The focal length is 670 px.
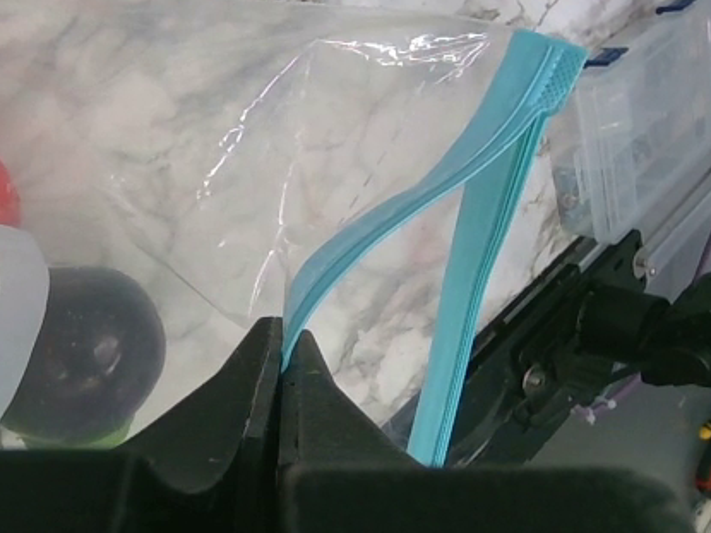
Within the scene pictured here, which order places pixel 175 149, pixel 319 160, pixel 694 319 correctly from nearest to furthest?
1. pixel 175 149
2. pixel 319 160
3. pixel 694 319

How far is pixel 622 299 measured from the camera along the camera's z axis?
1.867 feet

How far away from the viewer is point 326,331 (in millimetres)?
405

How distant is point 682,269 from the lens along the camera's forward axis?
0.739 m

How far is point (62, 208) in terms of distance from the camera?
0.971 feet

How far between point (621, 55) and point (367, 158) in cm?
22.0

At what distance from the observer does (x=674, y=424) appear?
78.7 cm

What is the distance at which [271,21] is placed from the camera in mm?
342

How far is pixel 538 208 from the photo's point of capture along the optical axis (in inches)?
21.04

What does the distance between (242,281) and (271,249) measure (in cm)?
2.6

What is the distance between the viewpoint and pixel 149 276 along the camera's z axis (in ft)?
1.093

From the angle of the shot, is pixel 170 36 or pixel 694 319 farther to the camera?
pixel 694 319

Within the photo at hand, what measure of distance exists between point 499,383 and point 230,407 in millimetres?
470

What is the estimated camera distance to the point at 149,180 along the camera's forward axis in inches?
12.73

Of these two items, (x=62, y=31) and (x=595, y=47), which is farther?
(x=595, y=47)

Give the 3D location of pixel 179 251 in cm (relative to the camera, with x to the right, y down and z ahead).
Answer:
(-9.1, -0.8, 34.2)

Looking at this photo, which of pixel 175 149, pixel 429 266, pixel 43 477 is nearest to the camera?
pixel 43 477

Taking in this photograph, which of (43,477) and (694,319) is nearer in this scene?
(43,477)

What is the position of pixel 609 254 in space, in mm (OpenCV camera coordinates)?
(225, -11, 612)

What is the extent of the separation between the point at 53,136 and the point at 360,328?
21.8 cm

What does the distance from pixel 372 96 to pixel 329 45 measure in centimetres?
4.5

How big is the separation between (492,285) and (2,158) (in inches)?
13.92

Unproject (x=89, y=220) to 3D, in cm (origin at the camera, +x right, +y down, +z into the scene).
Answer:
(-12.5, -2.2, 30.7)
